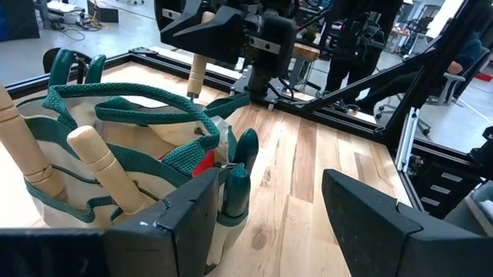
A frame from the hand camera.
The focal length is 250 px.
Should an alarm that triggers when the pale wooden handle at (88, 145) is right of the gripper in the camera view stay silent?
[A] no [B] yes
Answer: [B]
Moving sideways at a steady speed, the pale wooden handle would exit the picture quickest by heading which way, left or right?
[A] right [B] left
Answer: [B]
